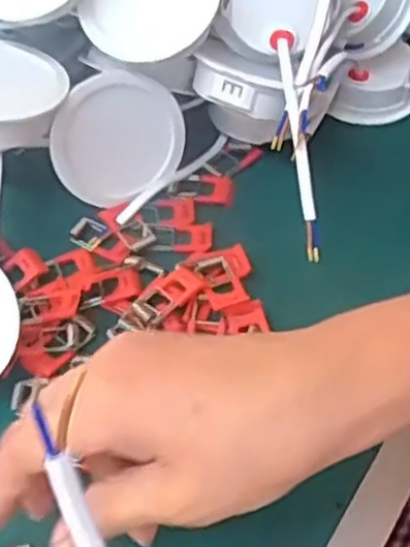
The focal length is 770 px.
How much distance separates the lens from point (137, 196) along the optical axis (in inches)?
16.71

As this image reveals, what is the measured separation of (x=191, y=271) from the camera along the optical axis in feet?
1.273

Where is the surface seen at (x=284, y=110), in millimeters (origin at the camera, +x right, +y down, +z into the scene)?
(41, -82, 391)

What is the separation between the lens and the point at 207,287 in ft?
1.244

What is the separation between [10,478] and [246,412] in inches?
3.43

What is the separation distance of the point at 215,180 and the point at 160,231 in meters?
0.047

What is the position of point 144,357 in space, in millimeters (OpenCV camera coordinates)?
(-20, 28, 256)

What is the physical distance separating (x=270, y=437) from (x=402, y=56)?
31.8 cm

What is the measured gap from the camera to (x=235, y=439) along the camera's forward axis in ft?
0.786

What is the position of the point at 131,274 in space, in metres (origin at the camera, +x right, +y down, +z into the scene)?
(-0.037, 0.001, 0.392)

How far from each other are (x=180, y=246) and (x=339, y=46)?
0.505 feet

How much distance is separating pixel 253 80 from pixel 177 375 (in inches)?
7.74

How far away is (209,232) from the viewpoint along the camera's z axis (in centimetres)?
41.9

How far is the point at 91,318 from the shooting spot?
38.2 centimetres

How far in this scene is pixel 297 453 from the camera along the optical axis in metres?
0.243

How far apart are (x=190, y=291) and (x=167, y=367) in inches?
5.08

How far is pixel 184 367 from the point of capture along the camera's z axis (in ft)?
0.820

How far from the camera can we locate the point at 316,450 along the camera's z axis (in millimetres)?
244
